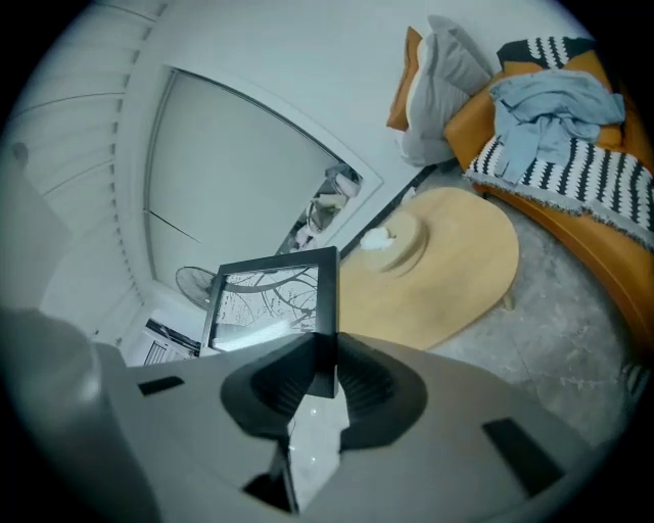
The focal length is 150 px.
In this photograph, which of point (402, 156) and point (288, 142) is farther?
point (288, 142)

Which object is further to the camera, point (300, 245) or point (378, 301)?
point (300, 245)

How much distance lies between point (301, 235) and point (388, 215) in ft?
2.971

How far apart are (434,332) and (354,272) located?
0.404 meters

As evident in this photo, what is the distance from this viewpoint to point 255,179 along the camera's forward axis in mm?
1314

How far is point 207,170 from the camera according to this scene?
118.4cm

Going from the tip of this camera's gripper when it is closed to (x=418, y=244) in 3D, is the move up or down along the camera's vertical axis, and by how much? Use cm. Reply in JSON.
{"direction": "up", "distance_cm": 9.6}

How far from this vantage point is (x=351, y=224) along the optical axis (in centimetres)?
140.8

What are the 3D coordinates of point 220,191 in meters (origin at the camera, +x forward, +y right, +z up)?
(1.337, -1.095, 0.709)

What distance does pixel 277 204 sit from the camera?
1.492 meters

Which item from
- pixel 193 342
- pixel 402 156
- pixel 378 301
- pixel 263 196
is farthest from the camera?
pixel 193 342

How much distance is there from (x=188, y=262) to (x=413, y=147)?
2868 millimetres

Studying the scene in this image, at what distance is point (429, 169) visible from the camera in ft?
3.484

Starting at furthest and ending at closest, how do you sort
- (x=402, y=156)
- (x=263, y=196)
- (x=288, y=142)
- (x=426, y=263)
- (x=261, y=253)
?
(x=261, y=253) > (x=263, y=196) > (x=288, y=142) > (x=402, y=156) > (x=426, y=263)

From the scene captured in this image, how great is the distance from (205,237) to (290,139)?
1522 mm

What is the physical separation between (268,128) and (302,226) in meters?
1.018

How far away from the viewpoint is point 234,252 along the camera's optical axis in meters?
1.819

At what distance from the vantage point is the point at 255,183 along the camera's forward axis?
4.388ft

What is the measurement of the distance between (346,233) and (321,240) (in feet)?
0.856

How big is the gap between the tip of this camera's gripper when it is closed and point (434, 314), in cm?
34.9

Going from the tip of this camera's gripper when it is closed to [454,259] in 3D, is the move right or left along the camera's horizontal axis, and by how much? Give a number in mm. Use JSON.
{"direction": "right", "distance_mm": 335}

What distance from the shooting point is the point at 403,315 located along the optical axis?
38.7 cm

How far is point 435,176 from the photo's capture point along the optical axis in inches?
40.20

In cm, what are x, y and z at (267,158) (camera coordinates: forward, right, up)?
(121.2, -53.6, 92.5)

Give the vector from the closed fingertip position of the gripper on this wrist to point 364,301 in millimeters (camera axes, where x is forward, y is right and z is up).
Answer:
(425, 144, -97)

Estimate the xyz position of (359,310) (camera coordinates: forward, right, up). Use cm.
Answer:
(53.4, 12.0, -18.1)
